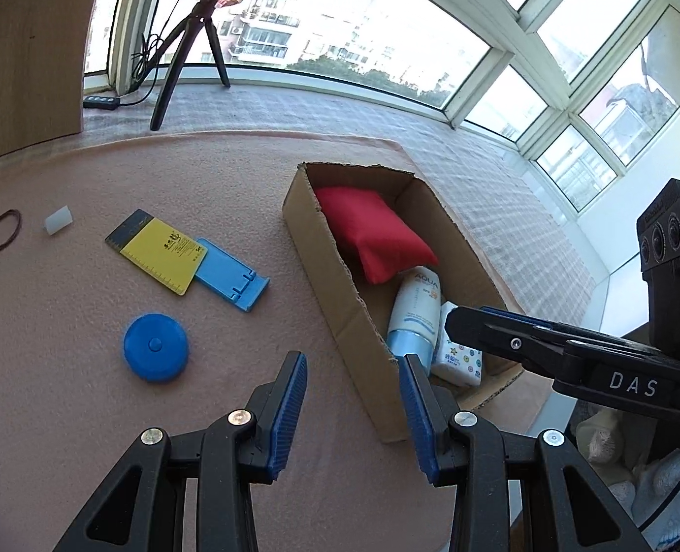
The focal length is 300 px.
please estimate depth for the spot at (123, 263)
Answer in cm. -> 21.1 cm.
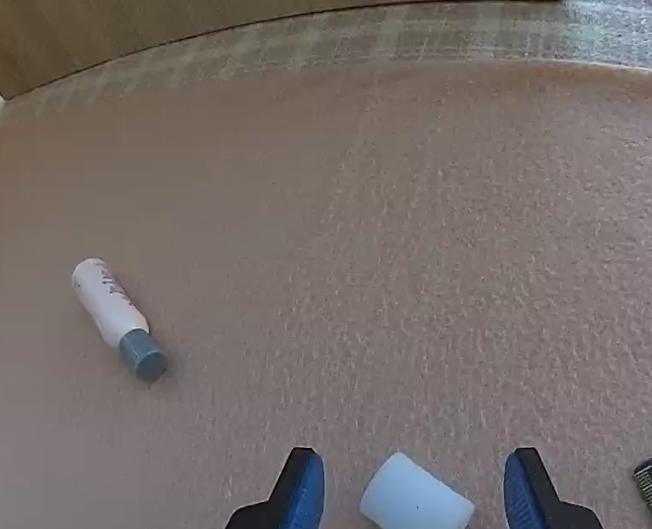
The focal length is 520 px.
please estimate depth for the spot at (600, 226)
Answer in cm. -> 15.4 cm.
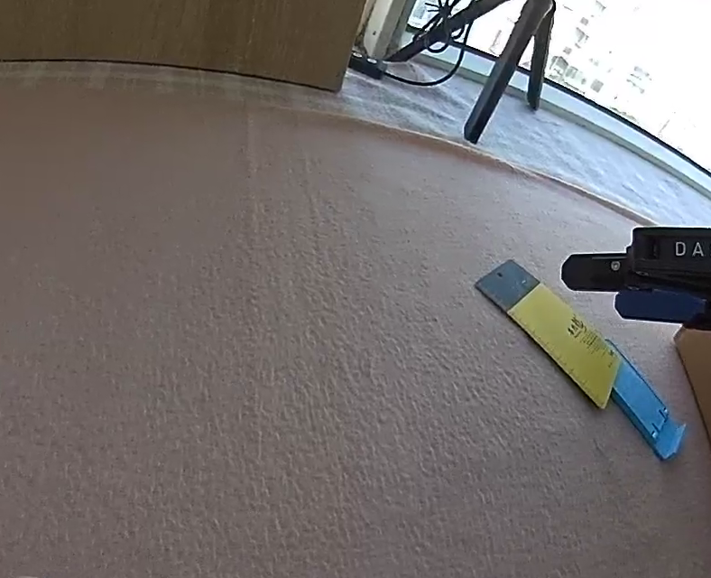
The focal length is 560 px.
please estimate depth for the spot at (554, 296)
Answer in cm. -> 33.0 cm.
